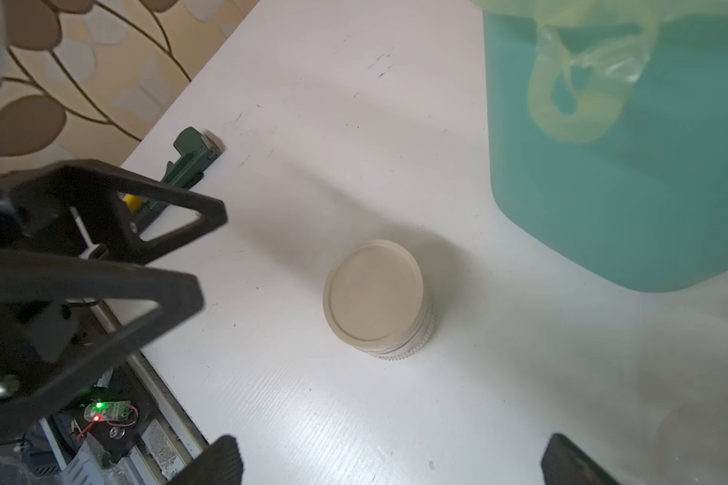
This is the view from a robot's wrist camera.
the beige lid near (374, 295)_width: 7 cm
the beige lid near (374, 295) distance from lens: 23 cm
